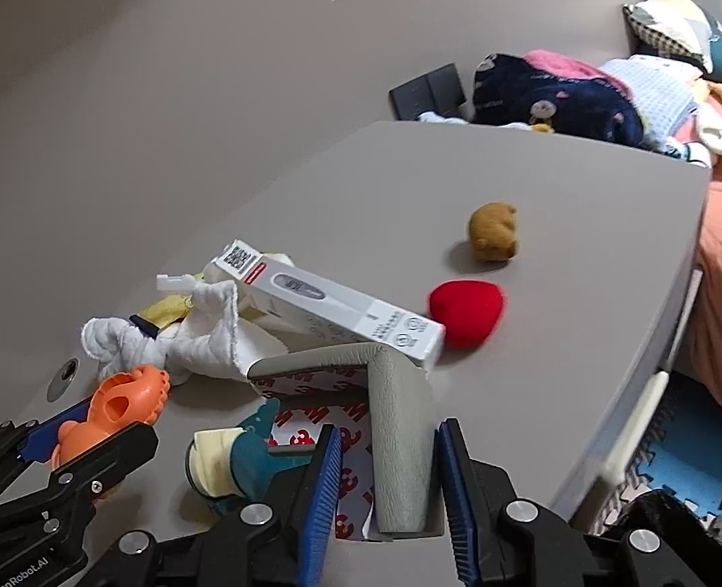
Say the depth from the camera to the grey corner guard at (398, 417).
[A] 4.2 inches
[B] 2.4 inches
A
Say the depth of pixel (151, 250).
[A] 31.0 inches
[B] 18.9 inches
B
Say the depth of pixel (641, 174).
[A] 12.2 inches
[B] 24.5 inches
A
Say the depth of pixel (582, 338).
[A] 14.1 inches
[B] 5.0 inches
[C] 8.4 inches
C
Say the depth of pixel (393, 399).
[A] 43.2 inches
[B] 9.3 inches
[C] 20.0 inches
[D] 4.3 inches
D
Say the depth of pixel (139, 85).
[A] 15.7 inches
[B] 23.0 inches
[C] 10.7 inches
A
